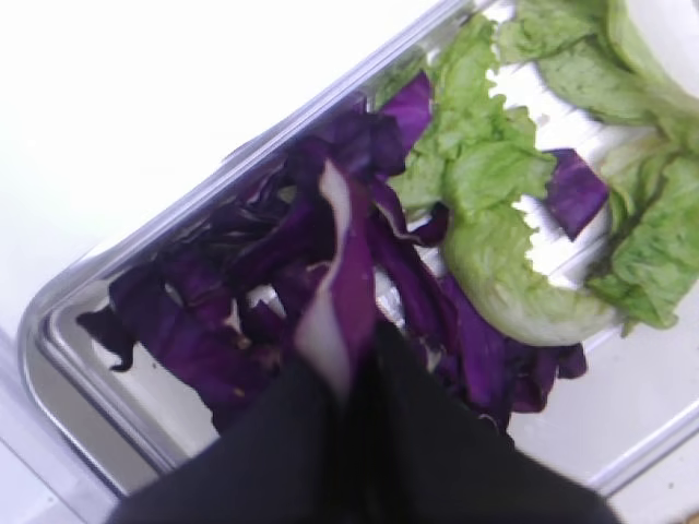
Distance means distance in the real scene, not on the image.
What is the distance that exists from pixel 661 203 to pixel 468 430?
0.437 feet

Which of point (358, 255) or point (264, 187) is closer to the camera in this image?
point (358, 255)

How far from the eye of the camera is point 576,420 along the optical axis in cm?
20.0

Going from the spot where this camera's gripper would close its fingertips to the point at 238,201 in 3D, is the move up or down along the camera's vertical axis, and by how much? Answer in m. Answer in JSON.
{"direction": "up", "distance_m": 0.038}

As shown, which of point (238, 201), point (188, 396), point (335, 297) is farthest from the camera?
point (188, 396)

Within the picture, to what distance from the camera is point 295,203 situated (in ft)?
0.507

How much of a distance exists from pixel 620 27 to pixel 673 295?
86mm

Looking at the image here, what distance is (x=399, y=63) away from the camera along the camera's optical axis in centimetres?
16.0

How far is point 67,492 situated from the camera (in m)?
0.186

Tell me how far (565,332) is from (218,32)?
0.149 meters

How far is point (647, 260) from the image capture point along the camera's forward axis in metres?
0.176

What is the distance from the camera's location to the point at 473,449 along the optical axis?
0.224 feet

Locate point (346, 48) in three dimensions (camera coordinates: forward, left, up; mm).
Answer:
(171, 1, 60)

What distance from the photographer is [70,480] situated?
186 mm

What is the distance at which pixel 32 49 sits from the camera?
0.535 ft

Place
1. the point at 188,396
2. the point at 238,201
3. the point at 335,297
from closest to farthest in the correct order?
the point at 335,297
the point at 238,201
the point at 188,396

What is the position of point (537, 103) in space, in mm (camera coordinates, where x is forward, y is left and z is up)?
(177, -61, 44)

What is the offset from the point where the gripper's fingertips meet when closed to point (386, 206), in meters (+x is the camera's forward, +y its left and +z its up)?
(0.038, -0.009, 0.037)

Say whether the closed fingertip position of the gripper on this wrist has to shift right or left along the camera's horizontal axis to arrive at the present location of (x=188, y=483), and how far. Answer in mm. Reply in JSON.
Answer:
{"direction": "left", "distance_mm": 19}

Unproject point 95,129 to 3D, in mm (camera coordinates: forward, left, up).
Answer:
(168, 80, 33)

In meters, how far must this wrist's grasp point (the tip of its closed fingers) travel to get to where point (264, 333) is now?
0.056

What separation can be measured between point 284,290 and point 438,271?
0.170 feet

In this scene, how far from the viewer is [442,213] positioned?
0.163m

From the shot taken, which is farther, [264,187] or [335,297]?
[264,187]

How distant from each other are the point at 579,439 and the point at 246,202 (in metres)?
0.151

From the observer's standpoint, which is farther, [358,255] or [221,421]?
[221,421]

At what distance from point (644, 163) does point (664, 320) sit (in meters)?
0.051
